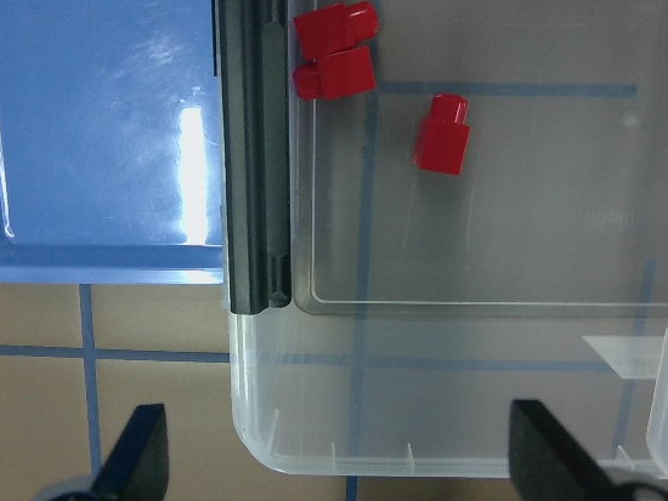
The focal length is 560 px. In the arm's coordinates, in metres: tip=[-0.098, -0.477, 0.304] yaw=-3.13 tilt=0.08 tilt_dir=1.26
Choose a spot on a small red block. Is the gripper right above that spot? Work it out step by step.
Small red block: at (332, 28)
Going straight down, the gripper lands at: (318, 209)
Error right in the image ~ 0.011 m
Error up in the image ~ 0.138 m
Image right, in the arm's axes = (cos(yaw), sin(yaw)) = (cos(-3.13), sin(-3.13)) = (-1.000, -0.012)
Image up, in the arm's axes = (-sin(yaw), cos(yaw)) = (0.012, -1.000)
Move = error right * image right + error up * image up = 0.011 * (-1.000, -0.012) + 0.138 * (0.012, -1.000) = (-0.009, -0.138) m
New position = tip + move = (-0.098, -0.477) + (-0.009, -0.138) = (-0.107, -0.615) m
Distance to move = sqrt((-0.009)**2 + (-0.138)**2) = 0.138 m
Lined up (within 0.02 m)? 0.138 >= 0.02, so no
